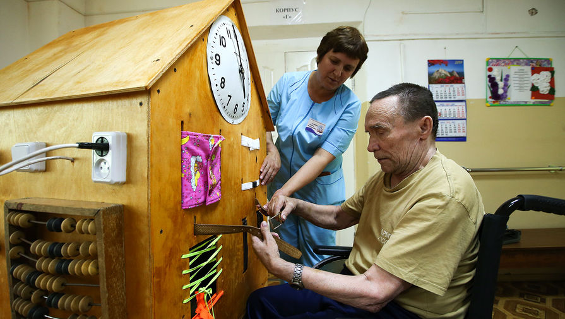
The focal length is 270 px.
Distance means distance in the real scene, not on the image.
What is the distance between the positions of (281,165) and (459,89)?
2.38m

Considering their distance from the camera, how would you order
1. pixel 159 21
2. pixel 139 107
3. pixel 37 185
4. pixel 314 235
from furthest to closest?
pixel 314 235 → pixel 159 21 → pixel 37 185 → pixel 139 107

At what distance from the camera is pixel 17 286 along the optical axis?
2.39 feet

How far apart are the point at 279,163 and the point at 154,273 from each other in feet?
3.11

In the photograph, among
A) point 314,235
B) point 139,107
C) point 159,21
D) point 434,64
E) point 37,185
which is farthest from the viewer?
point 434,64

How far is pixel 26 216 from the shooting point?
0.69 metres

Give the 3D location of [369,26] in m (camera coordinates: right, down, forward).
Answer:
(0.93, -1.43, 2.89)

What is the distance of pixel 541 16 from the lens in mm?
2883

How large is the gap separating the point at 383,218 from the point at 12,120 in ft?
4.14

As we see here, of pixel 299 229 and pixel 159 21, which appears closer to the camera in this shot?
pixel 159 21

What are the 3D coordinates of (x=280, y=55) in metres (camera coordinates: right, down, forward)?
(-0.02, -1.18, 3.08)

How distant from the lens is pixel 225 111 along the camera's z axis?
98 centimetres

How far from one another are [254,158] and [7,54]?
2823 mm

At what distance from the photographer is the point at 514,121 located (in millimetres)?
2928

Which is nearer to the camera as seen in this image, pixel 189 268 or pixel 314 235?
pixel 189 268

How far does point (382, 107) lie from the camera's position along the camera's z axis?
1021mm

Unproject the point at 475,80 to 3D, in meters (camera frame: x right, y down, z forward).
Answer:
(2.08, -0.85, 2.91)

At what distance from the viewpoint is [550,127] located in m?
2.93

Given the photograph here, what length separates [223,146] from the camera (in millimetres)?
984

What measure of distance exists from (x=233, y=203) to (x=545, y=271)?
3742 mm

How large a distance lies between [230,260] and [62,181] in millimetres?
615

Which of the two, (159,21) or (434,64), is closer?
(159,21)

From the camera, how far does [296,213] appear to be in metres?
1.45
